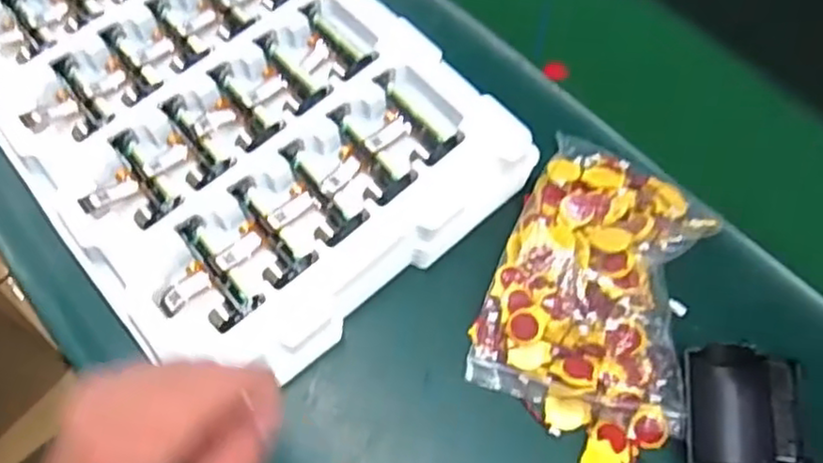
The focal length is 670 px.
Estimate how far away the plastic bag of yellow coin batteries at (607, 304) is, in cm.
39.1
